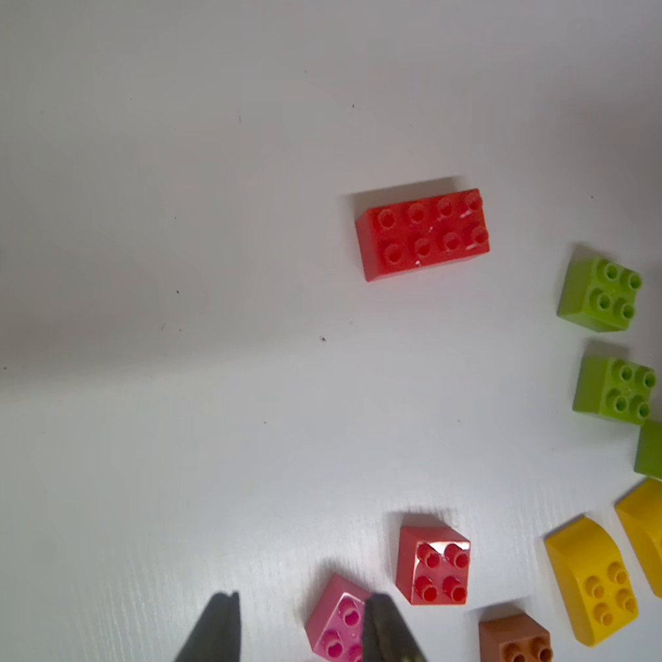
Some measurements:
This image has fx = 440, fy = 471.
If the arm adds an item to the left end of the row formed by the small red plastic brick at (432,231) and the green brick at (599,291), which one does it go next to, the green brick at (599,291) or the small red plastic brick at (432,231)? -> the small red plastic brick
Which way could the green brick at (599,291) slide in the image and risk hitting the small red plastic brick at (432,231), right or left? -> left
